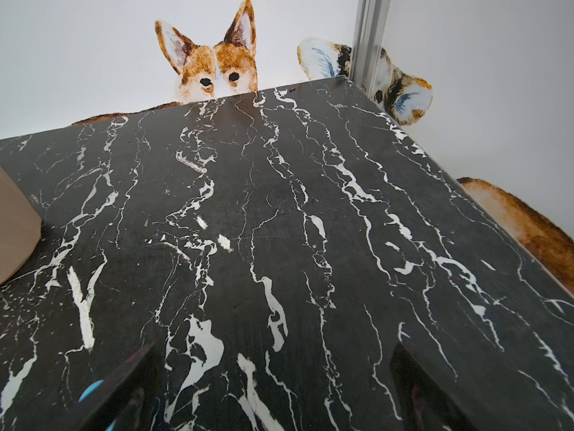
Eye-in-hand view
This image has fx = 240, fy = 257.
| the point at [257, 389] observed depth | 146 millimeters. |
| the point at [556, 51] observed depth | 203 millimeters. |
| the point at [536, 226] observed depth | 238 millimeters. |
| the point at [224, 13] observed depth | 351 millimeters. |
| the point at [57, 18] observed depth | 307 millimeters. |
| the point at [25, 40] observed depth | 312 millimeters. |
